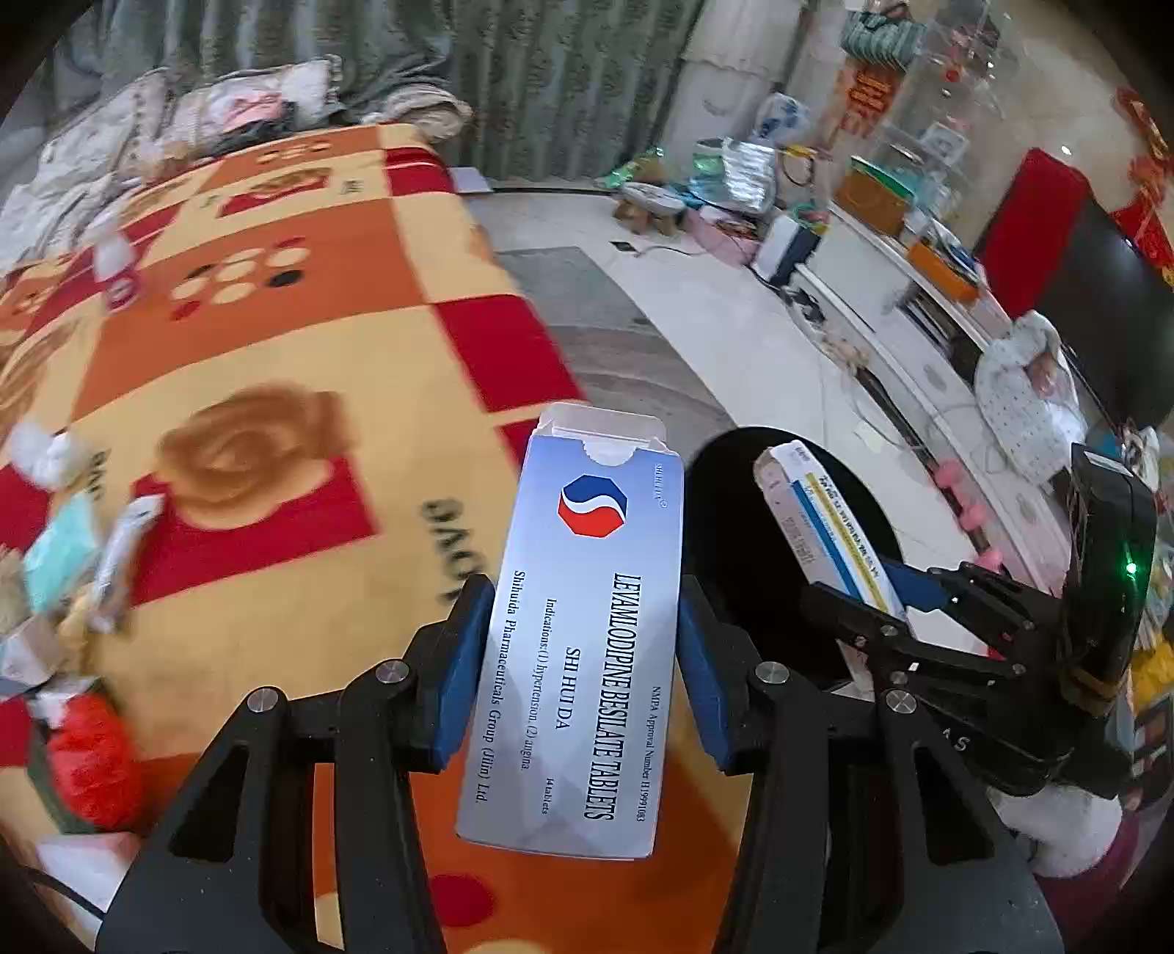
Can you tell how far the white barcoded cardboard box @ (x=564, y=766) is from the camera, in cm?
Roughly 8.6 centimeters.
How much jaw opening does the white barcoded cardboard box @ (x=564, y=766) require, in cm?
Roughly 4.4 centimeters.
